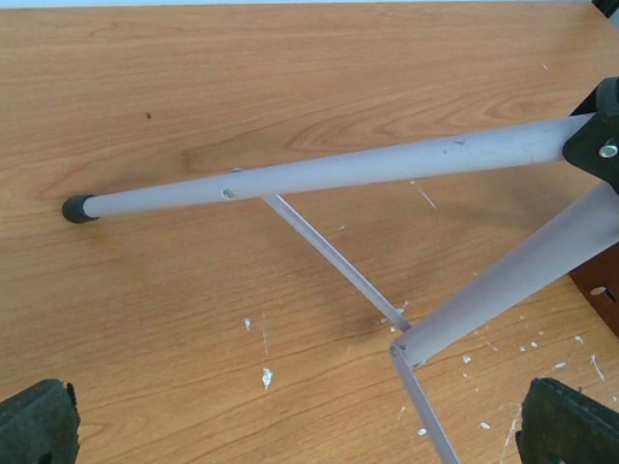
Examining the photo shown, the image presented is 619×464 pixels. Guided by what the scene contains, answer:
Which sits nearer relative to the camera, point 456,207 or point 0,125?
point 0,125

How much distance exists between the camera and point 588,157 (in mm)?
141

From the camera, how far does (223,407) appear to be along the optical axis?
0.286m

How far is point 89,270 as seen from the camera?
12.05 inches

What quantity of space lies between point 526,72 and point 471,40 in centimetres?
7.8

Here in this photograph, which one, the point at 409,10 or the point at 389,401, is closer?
the point at 389,401

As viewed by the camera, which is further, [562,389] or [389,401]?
[389,401]

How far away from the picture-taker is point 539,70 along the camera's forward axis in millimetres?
594

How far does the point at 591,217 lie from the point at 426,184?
10.77 inches

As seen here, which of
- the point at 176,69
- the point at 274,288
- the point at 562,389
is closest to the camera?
the point at 562,389

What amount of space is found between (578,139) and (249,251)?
0.246 meters

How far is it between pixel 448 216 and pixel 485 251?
4.3cm

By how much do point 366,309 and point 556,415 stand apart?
26.9cm

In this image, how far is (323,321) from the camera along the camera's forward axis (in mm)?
335

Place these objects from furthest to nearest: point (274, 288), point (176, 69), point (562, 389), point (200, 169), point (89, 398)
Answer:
1. point (176, 69)
2. point (200, 169)
3. point (274, 288)
4. point (89, 398)
5. point (562, 389)

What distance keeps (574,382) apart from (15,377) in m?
0.388

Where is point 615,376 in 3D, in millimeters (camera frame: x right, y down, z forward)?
(243, 115, 380)

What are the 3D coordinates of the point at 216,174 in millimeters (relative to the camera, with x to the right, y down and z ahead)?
(-74, -46, 376)

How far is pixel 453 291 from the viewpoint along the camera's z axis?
0.380m

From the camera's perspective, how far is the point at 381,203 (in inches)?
16.05

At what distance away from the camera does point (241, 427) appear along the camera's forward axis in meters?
0.283

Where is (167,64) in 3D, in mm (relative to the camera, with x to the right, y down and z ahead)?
(-129, -152, 423)

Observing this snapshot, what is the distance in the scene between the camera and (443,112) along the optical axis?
496 mm
